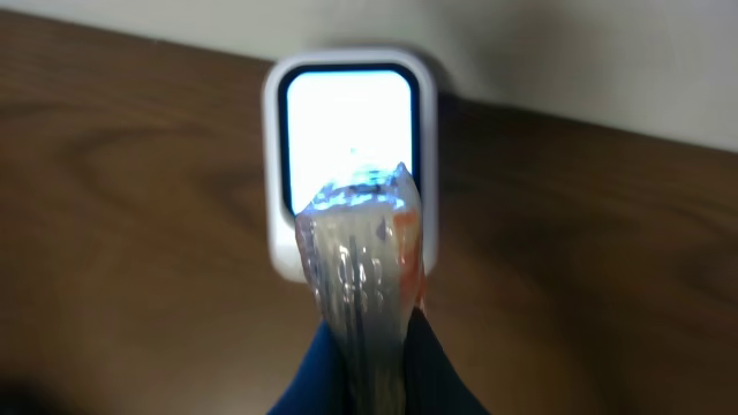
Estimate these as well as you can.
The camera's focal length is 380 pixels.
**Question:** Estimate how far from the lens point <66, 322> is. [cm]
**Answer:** That's 25.0 cm.

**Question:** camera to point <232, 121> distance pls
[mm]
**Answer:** Somewhere near 282 mm.

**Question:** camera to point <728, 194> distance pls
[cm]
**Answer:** Somewhere near 27.3 cm.

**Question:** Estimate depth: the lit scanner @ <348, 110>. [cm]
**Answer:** I'd say 19.5 cm.

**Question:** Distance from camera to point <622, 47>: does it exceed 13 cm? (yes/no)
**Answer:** yes

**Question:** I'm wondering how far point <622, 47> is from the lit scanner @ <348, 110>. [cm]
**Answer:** My estimate is 20.7 cm.

